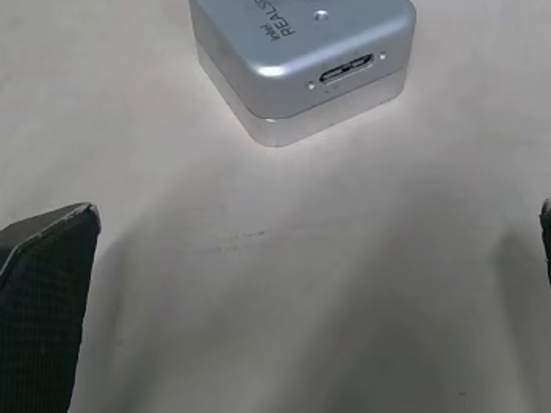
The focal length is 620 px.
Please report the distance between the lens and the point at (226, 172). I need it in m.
Depth: 0.140 m.
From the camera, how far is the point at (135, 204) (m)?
0.135 m, roughly.
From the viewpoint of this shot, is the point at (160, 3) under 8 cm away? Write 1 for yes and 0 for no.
0
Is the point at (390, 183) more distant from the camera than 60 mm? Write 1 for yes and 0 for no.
1
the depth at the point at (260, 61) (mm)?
Looks like 124 mm.
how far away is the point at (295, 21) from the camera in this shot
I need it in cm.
Around 13.2 cm.
